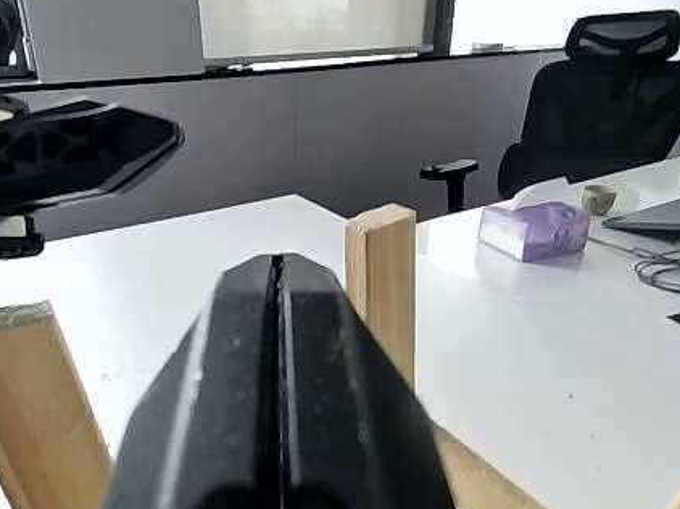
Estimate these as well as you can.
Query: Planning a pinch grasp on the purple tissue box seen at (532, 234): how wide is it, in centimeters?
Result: About 7.8 centimeters.
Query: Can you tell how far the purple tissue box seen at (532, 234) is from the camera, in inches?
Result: About 27.7 inches.
